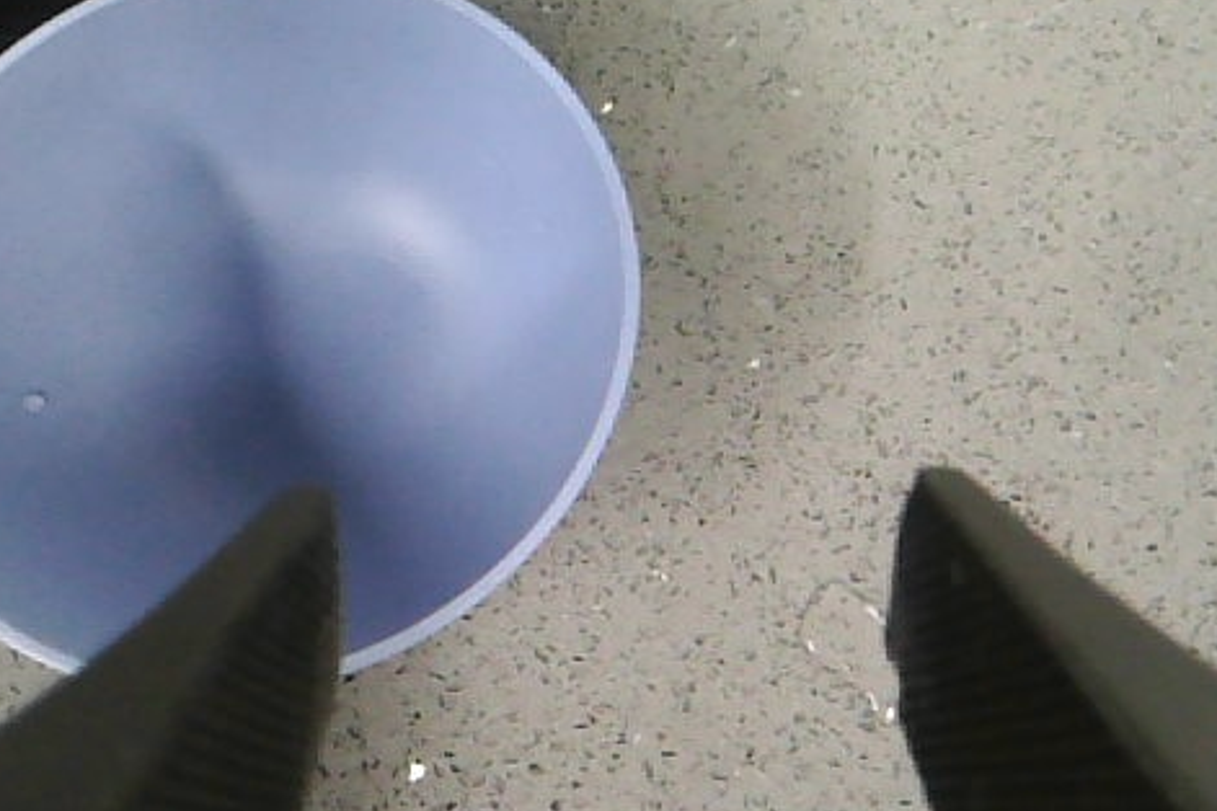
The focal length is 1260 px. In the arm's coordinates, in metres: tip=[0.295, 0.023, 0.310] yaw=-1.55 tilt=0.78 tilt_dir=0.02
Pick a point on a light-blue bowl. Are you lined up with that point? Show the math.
Light-blue bowl: at (182, 334)
Where the gripper would land if lowered straight down: (640, 706)
Offset right in the image ≈ -0.107 m
Offset up in the image ≈ 0.085 m
Image right, in the arm's axes = (cos(yaw), sin(yaw)) = (cos(-1.55), sin(-1.55)) = (0.021, -1.000)
Image up, in the arm's axes = (-sin(yaw), cos(yaw)) = (1.000, 0.021)
Move = offset right × image right + offset up × image up = -0.107 × (0.021, -1.000) + 0.085 × (1.000, 0.021) = (0.083, 0.109) m
Goal = tip + move = (0.295, 0.023) + (0.083, 0.109) = (0.378, 0.132) m
Length of the move = √(0.083² + 0.109²) = 0.137 m
Lined up (within 0.02 m)? 0.137 ≥ 0.02, so no
